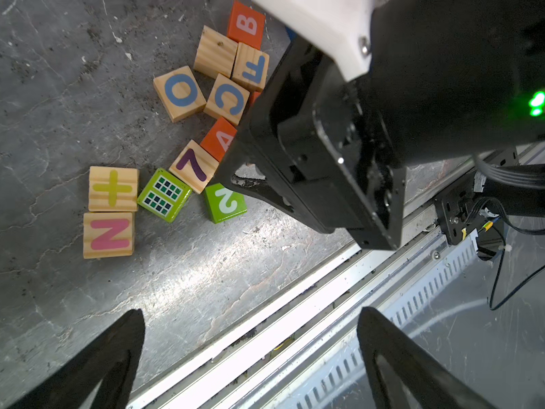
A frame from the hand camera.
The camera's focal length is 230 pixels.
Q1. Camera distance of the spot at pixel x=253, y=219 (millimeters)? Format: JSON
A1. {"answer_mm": 213}

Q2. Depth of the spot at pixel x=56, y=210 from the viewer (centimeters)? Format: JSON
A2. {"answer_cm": 14.7}

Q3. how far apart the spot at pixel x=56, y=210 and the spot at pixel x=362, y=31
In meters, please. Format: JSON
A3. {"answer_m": 0.202}

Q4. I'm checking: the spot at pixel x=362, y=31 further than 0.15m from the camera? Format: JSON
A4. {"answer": false}

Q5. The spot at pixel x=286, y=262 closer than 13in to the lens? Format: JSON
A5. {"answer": true}

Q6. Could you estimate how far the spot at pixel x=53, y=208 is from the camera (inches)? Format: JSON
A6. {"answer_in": 5.7}

